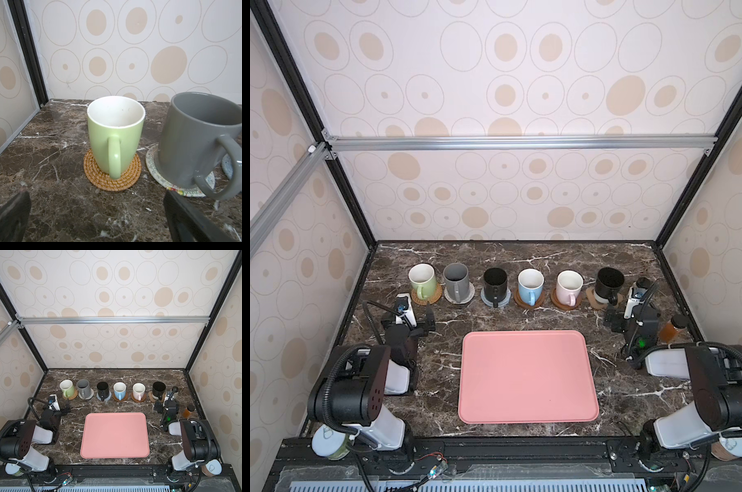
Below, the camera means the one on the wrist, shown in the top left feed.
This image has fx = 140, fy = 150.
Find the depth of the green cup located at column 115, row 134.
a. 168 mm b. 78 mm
a. 168 mm
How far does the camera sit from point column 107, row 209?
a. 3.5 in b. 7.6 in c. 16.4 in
b. 7.6 in
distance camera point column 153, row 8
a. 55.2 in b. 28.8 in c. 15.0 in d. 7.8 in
c. 15.0 in
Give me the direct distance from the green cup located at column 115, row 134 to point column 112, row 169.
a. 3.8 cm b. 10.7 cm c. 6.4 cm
a. 3.8 cm
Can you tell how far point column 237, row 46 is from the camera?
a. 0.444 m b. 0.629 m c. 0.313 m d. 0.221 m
a. 0.444 m
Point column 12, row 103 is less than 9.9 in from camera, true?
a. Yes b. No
b. No
